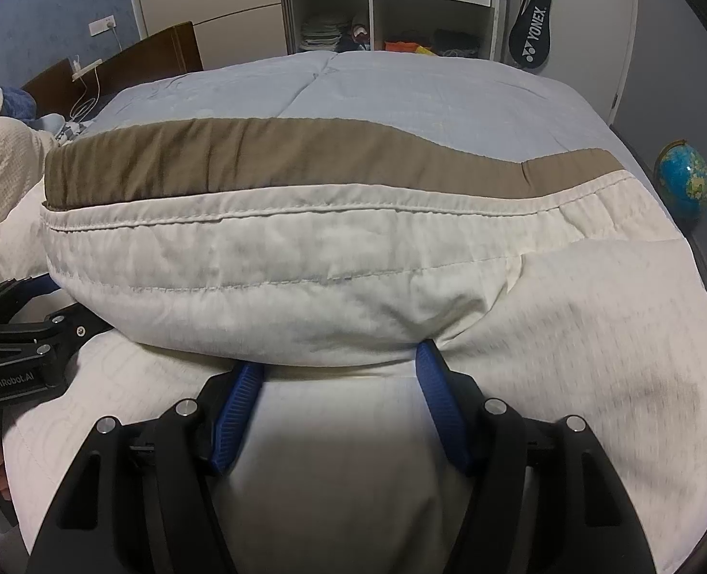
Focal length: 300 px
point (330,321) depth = 0.093 meters
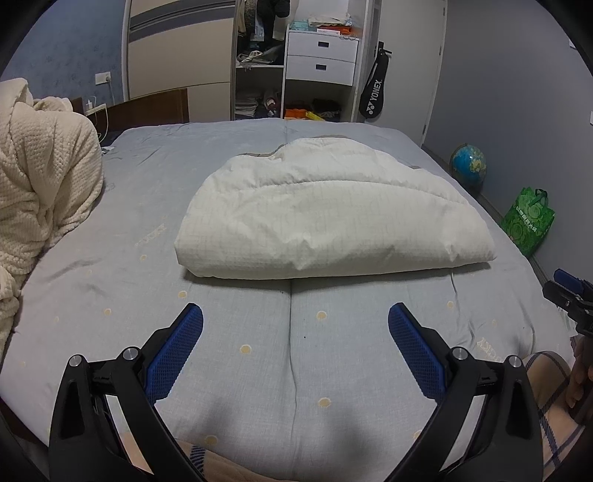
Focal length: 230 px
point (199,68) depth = 1.137 meters
